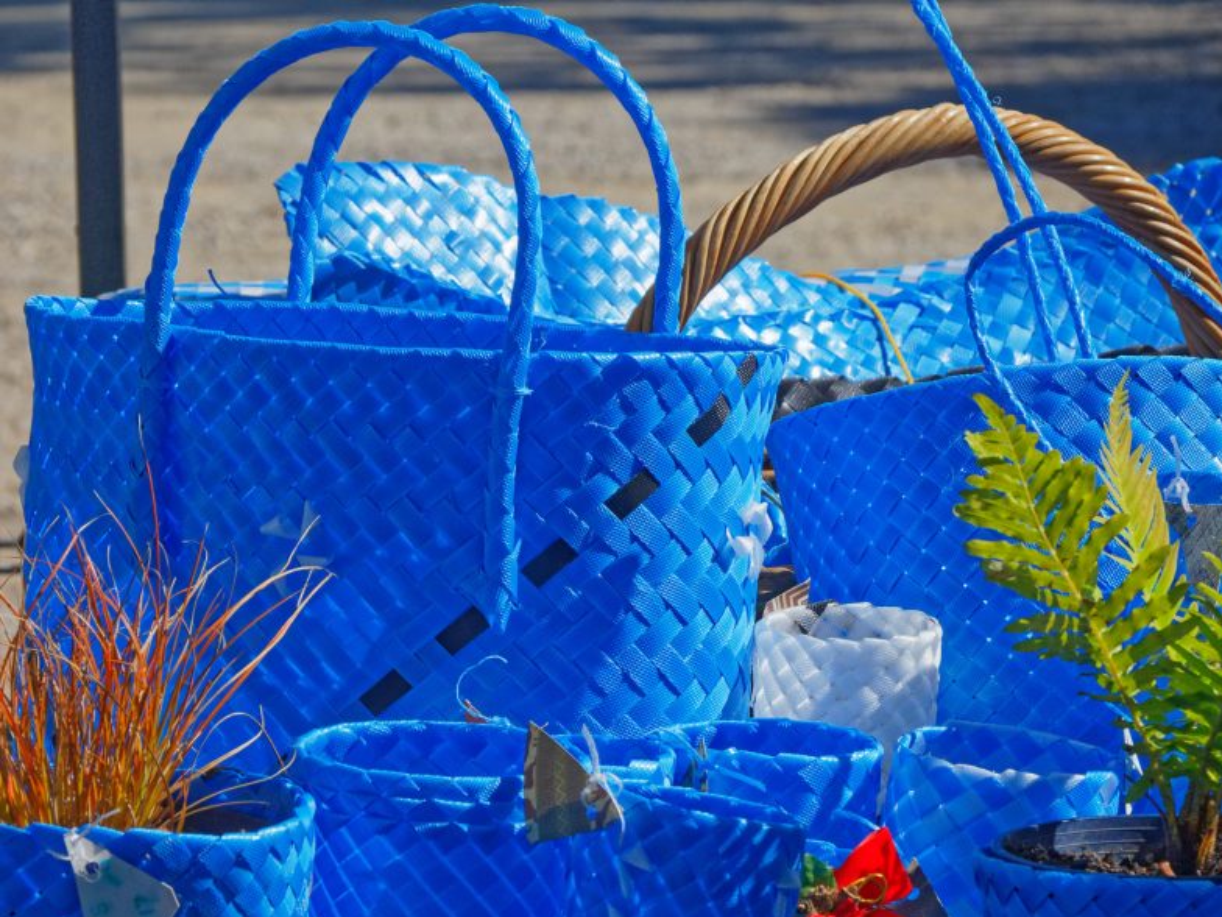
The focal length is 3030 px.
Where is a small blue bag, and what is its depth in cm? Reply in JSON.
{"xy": [437, 886], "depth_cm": 128.6}
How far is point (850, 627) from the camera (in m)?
1.53
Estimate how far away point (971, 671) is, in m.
1.52
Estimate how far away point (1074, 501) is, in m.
1.23
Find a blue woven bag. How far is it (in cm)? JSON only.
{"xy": [427, 468], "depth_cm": 138.2}
